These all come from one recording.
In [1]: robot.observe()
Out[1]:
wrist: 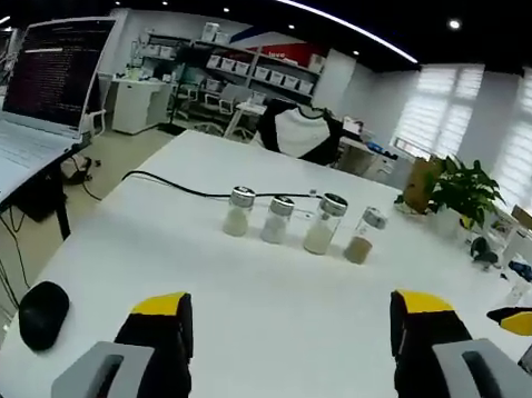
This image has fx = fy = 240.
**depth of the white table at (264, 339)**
~26.6 centimetres.

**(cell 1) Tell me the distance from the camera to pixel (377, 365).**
~24.6 centimetres.

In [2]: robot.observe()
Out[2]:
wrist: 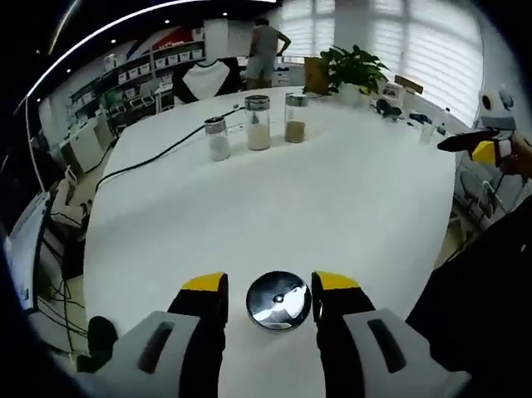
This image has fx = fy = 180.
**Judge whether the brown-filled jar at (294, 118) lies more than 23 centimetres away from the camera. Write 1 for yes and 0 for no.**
1

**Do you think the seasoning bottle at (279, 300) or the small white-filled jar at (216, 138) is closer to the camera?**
The seasoning bottle.

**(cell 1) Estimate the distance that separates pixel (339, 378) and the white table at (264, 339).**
~11.4 centimetres.

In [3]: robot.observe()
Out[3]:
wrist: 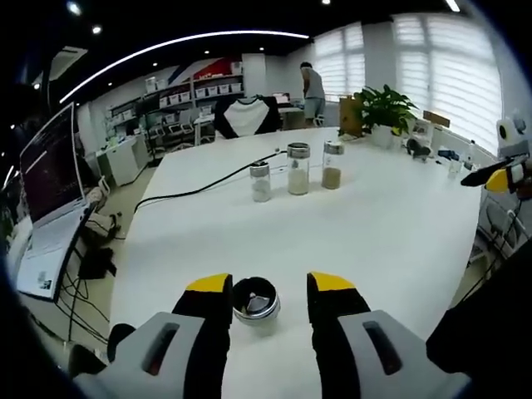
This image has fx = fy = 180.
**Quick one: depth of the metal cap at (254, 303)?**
~13.0 centimetres.

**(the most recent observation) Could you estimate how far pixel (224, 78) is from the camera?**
~388.2 centimetres.

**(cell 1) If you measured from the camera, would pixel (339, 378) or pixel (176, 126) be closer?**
Pixel (339, 378).

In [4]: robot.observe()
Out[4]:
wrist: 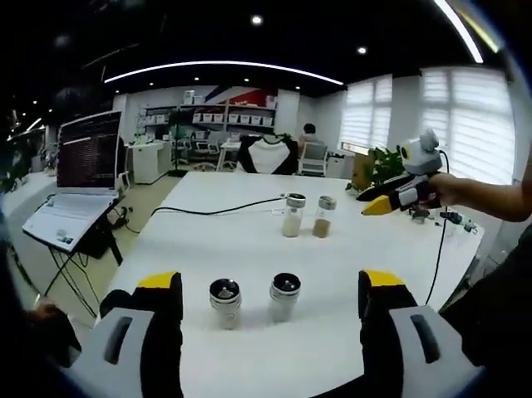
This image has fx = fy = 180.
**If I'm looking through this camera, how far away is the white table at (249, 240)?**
~47.6 centimetres.

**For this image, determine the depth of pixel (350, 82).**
~331.5 centimetres.

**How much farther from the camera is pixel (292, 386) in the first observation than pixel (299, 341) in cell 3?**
5.0 centimetres.

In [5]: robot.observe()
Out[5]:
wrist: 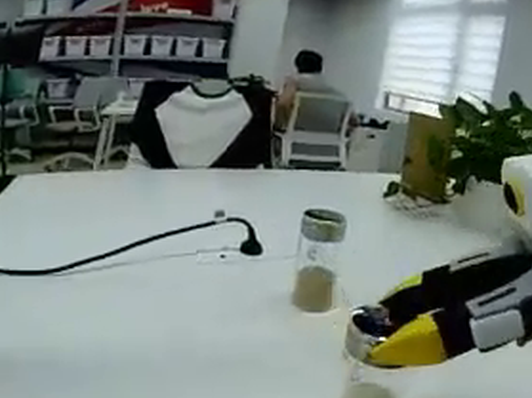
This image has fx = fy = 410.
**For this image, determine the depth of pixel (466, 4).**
~295.0 centimetres.

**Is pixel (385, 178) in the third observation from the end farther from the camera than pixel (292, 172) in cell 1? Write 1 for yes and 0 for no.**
0

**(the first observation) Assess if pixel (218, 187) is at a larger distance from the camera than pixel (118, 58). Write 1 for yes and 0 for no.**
0

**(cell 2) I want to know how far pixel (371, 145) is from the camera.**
~44.6 centimetres.

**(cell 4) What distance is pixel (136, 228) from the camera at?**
~154.0 centimetres.

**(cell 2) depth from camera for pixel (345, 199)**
~28.5 centimetres.

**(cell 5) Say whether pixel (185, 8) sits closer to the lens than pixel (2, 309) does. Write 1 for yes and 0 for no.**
0

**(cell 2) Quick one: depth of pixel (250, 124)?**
~35.6 centimetres.

